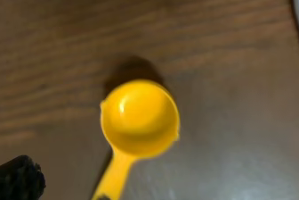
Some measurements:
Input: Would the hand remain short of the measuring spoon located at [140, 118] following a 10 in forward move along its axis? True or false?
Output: False.
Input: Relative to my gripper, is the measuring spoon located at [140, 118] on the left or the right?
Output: Left.
